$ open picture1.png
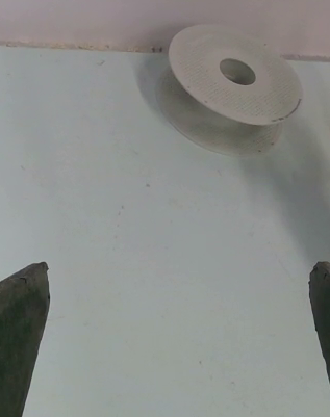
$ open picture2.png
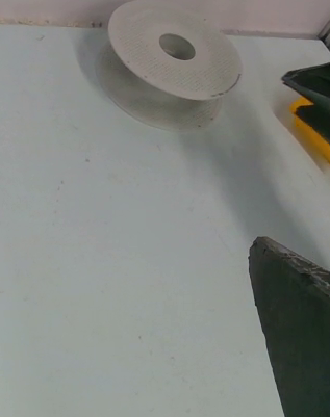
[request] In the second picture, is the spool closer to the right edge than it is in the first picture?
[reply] no
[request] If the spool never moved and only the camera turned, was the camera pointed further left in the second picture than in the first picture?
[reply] no
